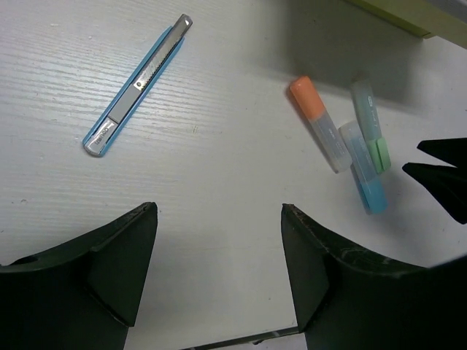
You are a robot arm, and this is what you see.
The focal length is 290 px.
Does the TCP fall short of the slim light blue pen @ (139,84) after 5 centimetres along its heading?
yes

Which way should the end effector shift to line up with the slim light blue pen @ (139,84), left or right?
Left.

